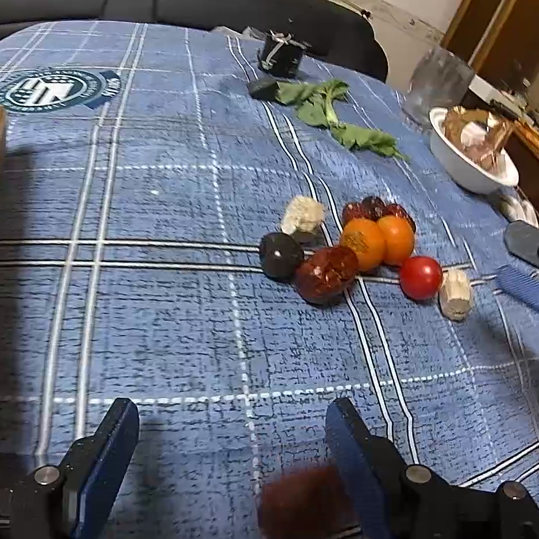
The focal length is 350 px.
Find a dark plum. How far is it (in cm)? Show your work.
Location: (279, 255)
Opposite edges: (267, 277), (290, 236)
Size in the image = sqrt((290 - 267)^2 + (277 - 236)^2) = 47 px
True size ≈ 2.6 cm
Depth = focal length * true size / size in the image = 350 * 2.6 / 47 = 19.4 cm
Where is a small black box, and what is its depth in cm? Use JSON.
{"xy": [281, 55], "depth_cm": 37.7}
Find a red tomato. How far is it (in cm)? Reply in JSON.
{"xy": [420, 276], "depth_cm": 20.1}
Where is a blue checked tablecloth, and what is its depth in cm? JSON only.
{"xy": [178, 298], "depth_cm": 17.0}
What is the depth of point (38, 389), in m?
0.127
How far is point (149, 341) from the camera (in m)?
0.153
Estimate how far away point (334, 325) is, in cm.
18.5
